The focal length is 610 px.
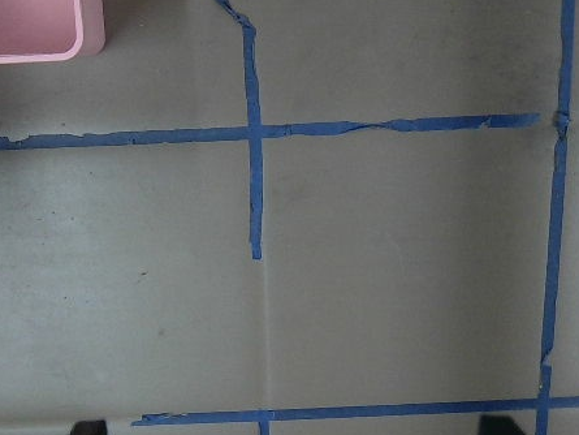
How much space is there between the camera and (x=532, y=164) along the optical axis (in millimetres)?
490

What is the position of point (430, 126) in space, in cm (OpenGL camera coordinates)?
(10.8, 7.0, -47.8)

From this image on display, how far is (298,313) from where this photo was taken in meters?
0.502

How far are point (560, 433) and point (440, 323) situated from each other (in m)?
0.150

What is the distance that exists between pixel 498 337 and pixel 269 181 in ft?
0.764

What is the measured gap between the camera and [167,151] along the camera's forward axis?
46.5cm

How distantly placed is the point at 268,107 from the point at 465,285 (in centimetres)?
21.7

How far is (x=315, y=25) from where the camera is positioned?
1.491 feet

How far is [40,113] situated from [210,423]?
29.1 centimetres

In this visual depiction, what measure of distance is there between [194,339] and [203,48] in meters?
0.234

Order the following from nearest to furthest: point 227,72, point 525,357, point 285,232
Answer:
1. point 227,72
2. point 285,232
3. point 525,357

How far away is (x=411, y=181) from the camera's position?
486mm

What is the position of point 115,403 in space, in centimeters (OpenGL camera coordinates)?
(-14.8, -15.8, -50.6)

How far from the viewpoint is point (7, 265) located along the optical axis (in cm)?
47.5

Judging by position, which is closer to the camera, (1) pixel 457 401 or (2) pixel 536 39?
(2) pixel 536 39

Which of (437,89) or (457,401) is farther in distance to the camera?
(457,401)

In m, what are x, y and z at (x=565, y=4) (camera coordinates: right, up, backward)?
(0.206, 0.159, -0.466)

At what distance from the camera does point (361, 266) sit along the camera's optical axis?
0.497 metres

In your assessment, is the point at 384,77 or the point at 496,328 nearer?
the point at 384,77

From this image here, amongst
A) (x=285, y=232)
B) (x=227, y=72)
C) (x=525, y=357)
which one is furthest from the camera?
(x=525, y=357)

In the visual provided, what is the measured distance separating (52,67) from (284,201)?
205mm

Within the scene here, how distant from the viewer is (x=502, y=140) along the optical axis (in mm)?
484

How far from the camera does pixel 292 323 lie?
503 mm
